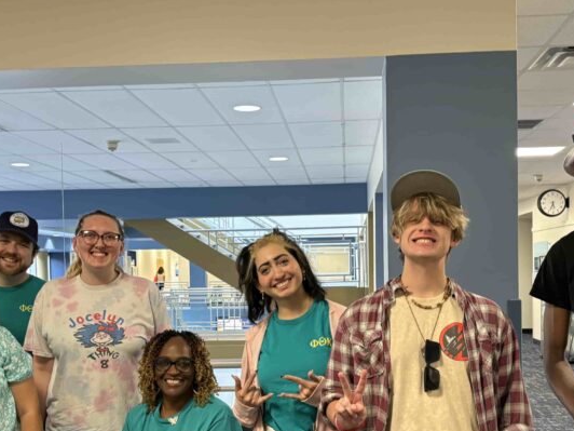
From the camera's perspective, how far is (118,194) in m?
11.5

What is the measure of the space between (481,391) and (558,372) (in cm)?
44

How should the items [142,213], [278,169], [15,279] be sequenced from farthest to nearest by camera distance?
[142,213] → [278,169] → [15,279]

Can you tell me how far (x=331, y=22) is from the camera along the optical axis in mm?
3070

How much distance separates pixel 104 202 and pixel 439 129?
9255mm

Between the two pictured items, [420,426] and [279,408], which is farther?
[279,408]

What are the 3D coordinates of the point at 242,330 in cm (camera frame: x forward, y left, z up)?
(1162, 70, -179)

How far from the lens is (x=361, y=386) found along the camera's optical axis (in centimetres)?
180

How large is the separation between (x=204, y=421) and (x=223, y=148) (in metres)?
5.79

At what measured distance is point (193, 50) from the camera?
3.12 meters

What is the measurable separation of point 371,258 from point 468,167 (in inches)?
285

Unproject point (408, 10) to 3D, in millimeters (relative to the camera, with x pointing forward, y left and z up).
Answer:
(3043, -476, 799)

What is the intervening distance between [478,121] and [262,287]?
4.13 ft

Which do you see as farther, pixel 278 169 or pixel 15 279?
pixel 278 169

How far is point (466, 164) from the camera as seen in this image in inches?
119

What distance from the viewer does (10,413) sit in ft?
7.82

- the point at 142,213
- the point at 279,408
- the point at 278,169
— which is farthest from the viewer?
the point at 142,213

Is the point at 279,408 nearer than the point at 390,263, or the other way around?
the point at 279,408

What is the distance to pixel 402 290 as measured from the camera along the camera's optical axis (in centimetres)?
193

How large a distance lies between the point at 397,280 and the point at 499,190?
1.19 meters

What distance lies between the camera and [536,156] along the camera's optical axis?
943cm

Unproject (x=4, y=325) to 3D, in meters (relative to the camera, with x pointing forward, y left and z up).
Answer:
(2.81, 1.07, -0.42)

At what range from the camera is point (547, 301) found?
6.91ft
